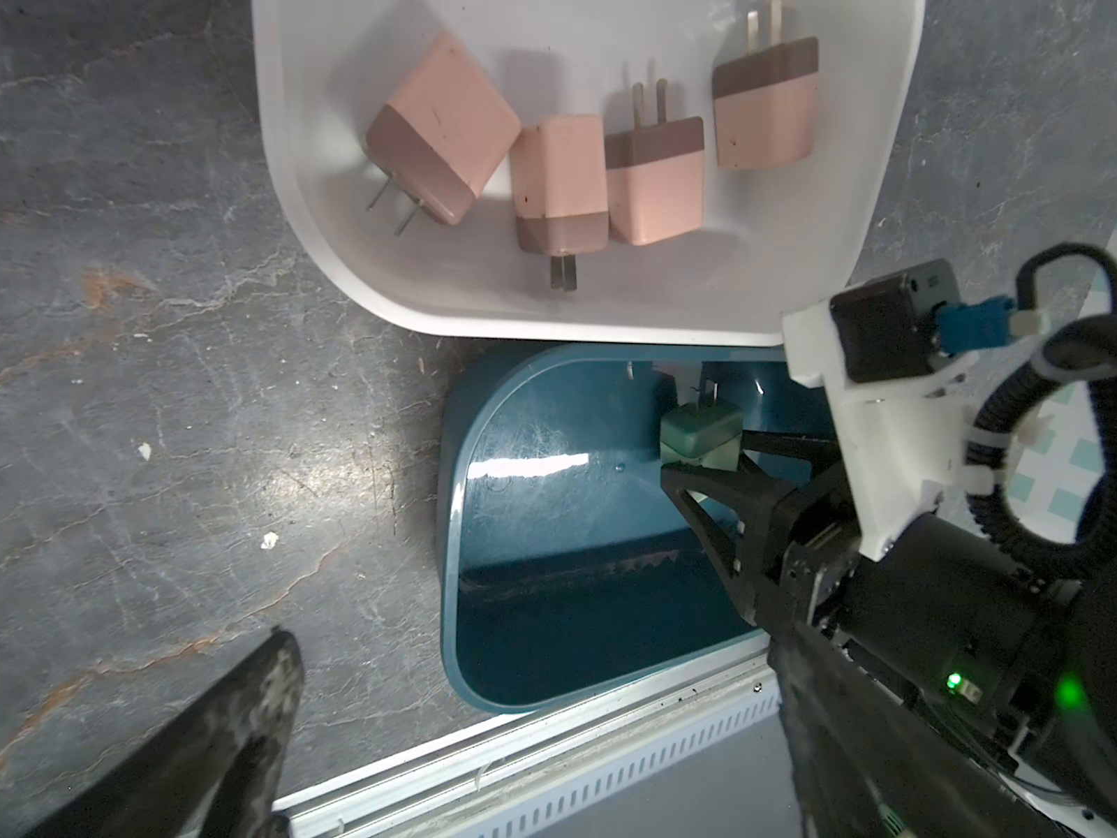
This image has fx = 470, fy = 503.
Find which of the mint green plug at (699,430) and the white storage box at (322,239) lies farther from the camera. Comparing how far the mint green plug at (699,430) and the white storage box at (322,239) are from the camera, the farther is the mint green plug.
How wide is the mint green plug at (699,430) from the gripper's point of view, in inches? The mint green plug at (699,430) is roughly 1.8 inches across.
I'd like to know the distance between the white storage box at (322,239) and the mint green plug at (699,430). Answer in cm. From the white storage box at (322,239) to the mint green plug at (699,430) it is 20.0 centimetres.
